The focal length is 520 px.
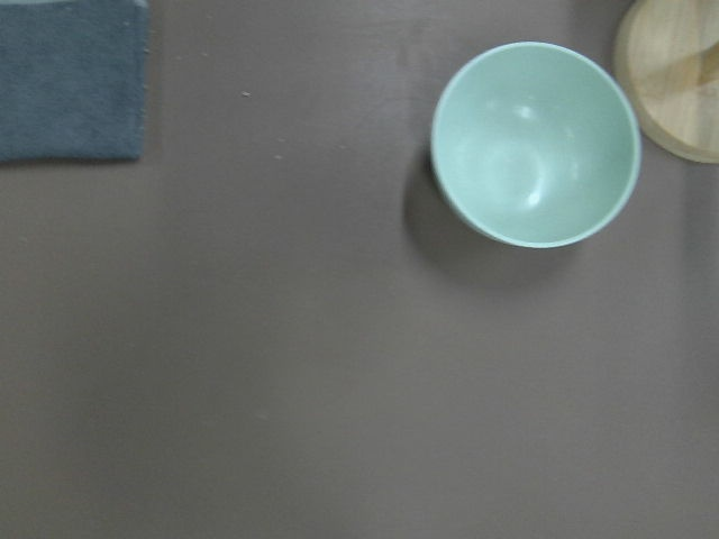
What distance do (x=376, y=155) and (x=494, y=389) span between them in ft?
0.607

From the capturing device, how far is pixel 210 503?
1.116 feet

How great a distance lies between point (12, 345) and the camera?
342 millimetres

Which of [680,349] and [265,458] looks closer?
[265,458]

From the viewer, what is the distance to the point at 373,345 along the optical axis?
359 millimetres

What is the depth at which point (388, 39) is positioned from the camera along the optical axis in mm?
385

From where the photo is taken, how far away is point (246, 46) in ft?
1.235

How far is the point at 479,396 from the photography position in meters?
0.360

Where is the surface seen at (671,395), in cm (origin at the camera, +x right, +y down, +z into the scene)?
(22.2, 9.2, 37.1)

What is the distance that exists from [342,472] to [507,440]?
11.5 cm

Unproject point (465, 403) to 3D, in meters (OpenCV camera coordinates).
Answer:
(0.072, 0.094, 0.359)

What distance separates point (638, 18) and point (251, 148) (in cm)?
30.7

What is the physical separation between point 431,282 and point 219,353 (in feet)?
0.505

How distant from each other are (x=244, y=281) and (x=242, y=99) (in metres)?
0.131

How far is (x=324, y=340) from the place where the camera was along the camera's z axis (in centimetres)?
35.7

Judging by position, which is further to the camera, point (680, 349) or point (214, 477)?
point (680, 349)

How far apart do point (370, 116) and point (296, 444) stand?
23.6 centimetres

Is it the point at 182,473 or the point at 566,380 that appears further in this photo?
the point at 566,380

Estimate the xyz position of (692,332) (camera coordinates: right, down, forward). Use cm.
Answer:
(24.2, 4.7, 37.8)

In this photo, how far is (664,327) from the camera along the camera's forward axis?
376 mm

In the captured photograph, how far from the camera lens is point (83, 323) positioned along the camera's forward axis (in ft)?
1.139
